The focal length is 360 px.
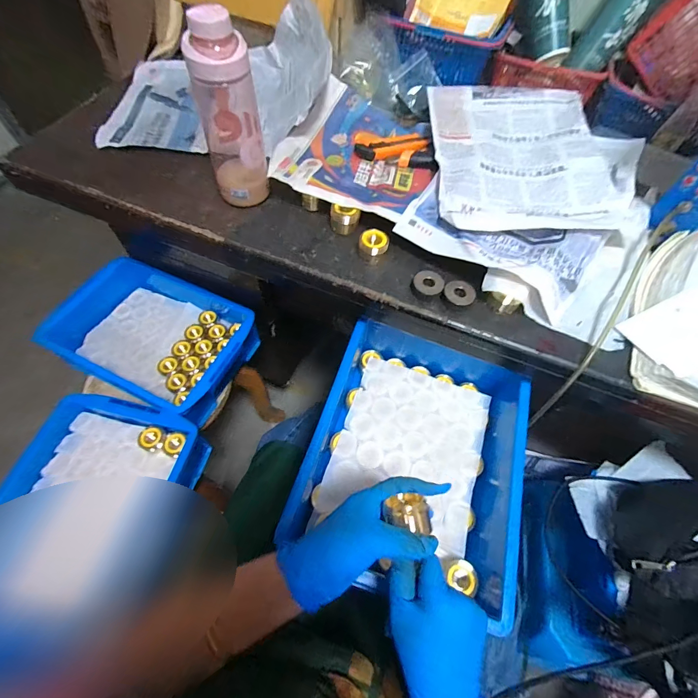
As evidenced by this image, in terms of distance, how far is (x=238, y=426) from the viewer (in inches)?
47.02

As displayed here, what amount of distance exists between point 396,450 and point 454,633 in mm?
253

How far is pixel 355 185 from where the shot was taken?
1.743ft

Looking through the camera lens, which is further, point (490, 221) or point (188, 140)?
point (188, 140)

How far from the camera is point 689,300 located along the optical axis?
47.9cm

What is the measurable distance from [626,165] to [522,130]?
0.575 ft

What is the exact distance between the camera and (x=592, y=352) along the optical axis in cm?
42.6

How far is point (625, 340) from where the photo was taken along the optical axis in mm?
451

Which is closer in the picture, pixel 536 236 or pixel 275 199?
pixel 536 236

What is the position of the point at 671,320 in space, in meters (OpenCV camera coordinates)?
(0.420, -0.037, 0.464)

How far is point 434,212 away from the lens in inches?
19.21

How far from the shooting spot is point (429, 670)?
28.1 cm

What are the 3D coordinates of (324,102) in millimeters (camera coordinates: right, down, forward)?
(-40, -408, 589)

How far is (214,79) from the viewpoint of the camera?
0.403m

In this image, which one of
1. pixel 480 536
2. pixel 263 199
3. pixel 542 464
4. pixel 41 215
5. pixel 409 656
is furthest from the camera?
pixel 41 215

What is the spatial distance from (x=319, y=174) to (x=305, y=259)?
142 mm

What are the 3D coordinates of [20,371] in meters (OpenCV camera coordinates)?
(-1.068, 0.072, 1.159)

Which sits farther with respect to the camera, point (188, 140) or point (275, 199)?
point (188, 140)

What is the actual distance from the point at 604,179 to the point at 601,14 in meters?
0.358

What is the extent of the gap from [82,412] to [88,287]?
10.45 inches

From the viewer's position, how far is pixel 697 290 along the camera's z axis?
0.487 meters

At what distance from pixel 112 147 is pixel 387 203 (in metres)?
0.459

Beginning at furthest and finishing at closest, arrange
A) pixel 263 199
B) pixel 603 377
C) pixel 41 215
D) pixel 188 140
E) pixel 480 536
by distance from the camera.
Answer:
pixel 41 215 → pixel 188 140 → pixel 263 199 → pixel 480 536 → pixel 603 377
